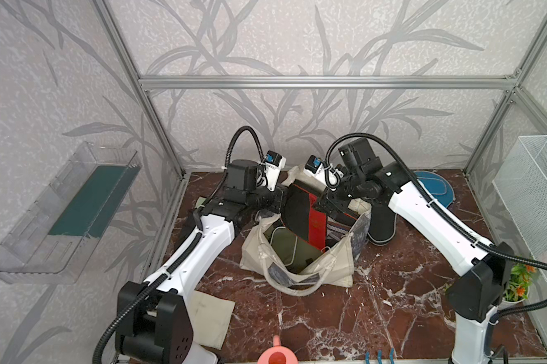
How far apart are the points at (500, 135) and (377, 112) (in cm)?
45.1
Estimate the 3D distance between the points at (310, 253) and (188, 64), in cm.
68.8
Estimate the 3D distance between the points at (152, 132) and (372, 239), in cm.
85.2
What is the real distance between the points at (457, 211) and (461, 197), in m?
0.080
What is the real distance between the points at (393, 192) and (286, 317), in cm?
51.9
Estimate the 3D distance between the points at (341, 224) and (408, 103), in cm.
52.3
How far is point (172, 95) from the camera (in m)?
1.013
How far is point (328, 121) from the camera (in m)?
1.107
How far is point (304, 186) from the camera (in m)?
0.882
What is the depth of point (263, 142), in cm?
117.0
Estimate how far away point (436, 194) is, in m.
1.100
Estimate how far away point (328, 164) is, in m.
0.697
